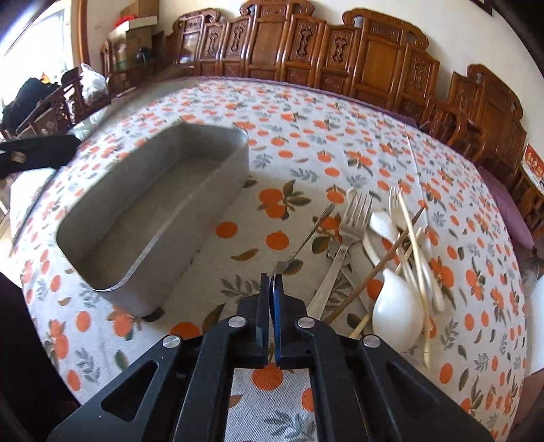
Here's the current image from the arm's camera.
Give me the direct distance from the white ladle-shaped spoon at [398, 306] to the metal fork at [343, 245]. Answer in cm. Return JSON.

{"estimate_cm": 7.9}

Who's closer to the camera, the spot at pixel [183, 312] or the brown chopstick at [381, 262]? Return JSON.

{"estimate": "spot at pixel [183, 312]"}

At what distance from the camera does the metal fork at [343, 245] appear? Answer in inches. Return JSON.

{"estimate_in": 7.5}

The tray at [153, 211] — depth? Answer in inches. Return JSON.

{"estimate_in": 8.0}

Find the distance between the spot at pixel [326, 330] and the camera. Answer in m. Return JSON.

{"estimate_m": 0.074}

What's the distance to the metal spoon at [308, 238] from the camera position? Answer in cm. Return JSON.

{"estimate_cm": 19.3}

